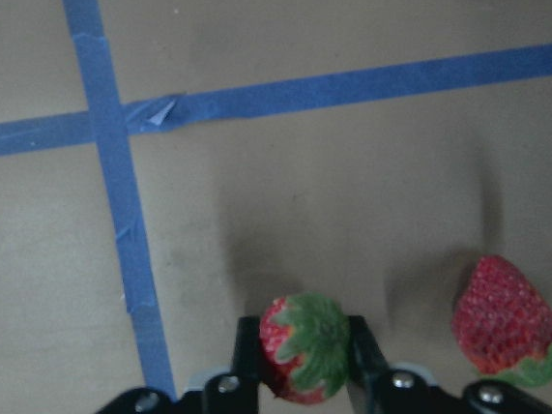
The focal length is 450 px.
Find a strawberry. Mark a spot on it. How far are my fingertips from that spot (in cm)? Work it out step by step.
Where the fingertips would meet: pixel (301, 345), depth: about 16.0 cm
Strawberry: pixel (508, 331), depth: about 13.3 cm
Ahead = object depth - fingertip depth = 13.3 - 16.0 = -2.7 cm
Right of the fingertips: about 5.9 cm
Down from the fingertips: about -1.4 cm
Distance = sqrt(ahead^2 + right^2 + down^2) = sqrt((-2.7)^2 + 5.9^2 + (-1.4)^2) = 6.6 cm
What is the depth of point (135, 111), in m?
0.141
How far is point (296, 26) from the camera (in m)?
0.138
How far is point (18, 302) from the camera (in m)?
0.151
